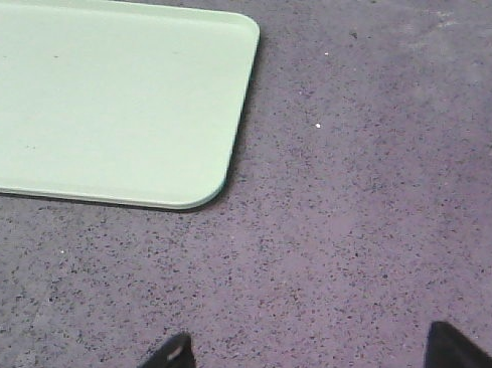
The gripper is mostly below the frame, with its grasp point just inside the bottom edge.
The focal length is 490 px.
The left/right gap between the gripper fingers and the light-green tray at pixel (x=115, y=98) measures 18 cm left.
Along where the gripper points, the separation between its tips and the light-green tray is 37 cm.
